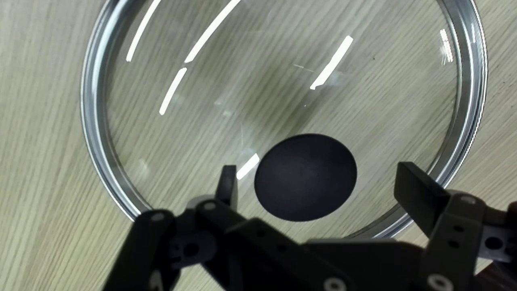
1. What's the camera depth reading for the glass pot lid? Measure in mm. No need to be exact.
207 millimetres
